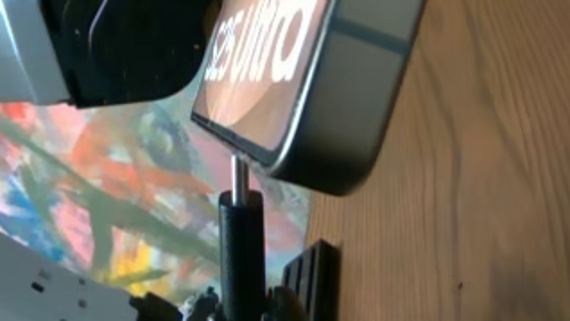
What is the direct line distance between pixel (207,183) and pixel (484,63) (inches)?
~23.6 inches
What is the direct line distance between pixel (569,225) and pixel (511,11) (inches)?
~10.3 inches
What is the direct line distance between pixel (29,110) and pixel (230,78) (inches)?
~39.2 inches
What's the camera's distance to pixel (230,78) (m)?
0.082 meters, roughly.
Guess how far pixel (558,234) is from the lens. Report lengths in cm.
The depth is 35.9 centimeters.
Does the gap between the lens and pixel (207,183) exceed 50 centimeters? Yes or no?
Yes
